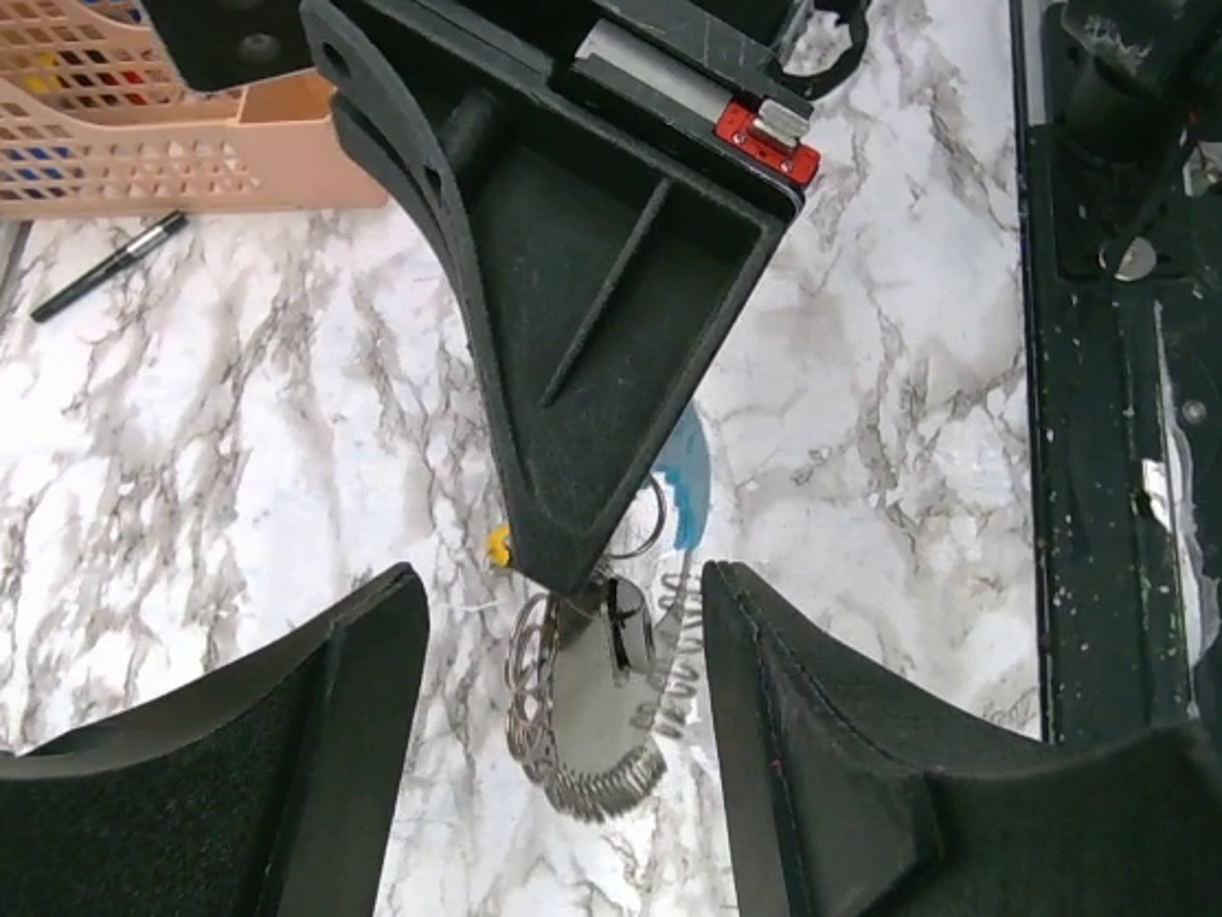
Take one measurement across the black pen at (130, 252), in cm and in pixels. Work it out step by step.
Physical size ≈ 13.4 cm
Opposite edges: (32, 320), (186, 214)
Apparent size = sqrt((186 - 32)^2 + (320 - 214)^2) = 187 px
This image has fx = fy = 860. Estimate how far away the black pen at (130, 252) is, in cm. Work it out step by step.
Depth = focal length * physical size / apparent size = 860 * 13.4 / 187 = 61.6 cm
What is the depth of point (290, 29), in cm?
20.1
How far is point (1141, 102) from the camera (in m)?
0.462
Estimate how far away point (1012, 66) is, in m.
0.550
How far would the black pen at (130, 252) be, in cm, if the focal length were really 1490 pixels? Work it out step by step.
Depth = focal length * physical size / apparent size = 1490 * 13.4 / 187 = 106.8 cm
